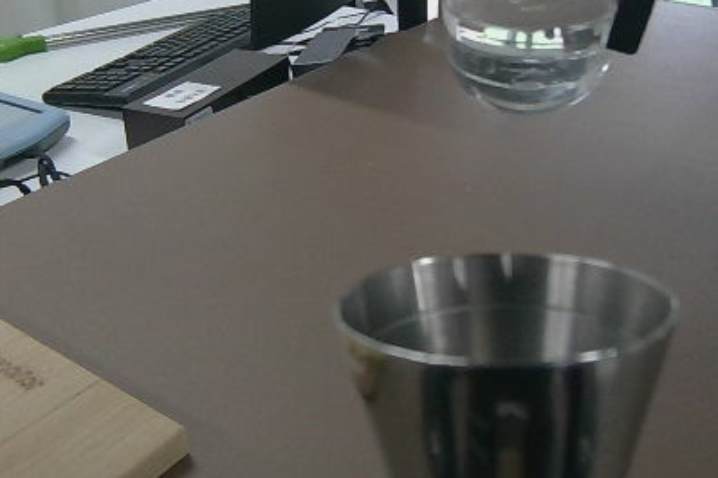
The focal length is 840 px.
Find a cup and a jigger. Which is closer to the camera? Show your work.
Cup: pixel (529, 2), depth ≈ 22.2 cm
Jigger: pixel (513, 417), depth ≈ 9.5 cm
Compare the depths: 9.5 < 22.2
Closer: jigger
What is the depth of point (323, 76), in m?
0.908
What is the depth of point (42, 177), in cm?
74.7
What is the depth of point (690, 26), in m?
1.118
